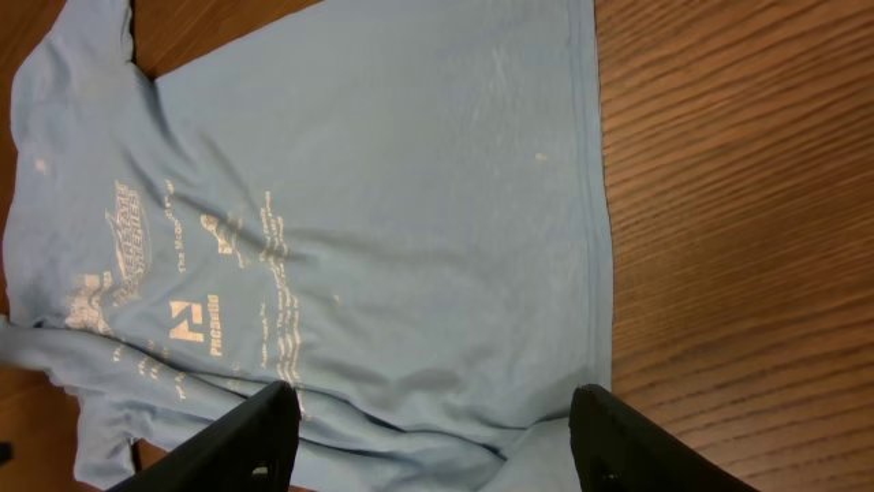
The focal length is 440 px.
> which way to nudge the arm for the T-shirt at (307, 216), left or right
My answer: left.
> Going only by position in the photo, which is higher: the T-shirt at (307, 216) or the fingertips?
In the photo, the T-shirt at (307, 216) appears higher than the fingertips.
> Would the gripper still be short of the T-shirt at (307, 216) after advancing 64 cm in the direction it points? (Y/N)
N
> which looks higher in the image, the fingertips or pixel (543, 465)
In the image, the fingertips appear higher than pixel (543, 465).
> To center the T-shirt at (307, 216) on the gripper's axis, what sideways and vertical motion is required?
The gripper should go 10.2 cm left and 5.6 cm down.
